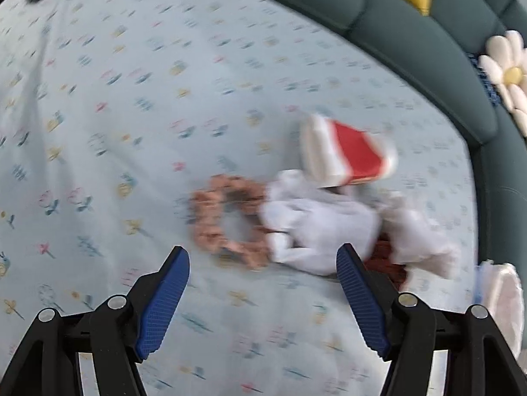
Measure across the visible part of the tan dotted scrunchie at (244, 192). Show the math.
Real size ~ 5.9 cm
Edge pixels: (227, 175), (231, 252)
Apparent size = sqrt((231 - 227)**2 + (252 - 175)**2) = 77 px
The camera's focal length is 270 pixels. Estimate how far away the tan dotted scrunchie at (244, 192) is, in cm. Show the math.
Depth = focal length * real size / apparent size = 270 * 5.9 / 77 = 20.7 cm
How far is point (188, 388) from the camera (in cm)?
14.8
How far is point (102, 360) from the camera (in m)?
0.047
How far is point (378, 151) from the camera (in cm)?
24.5
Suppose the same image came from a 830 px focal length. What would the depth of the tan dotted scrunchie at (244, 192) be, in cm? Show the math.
Depth = focal length * real size / apparent size = 830 * 5.9 / 77 = 63.6 cm
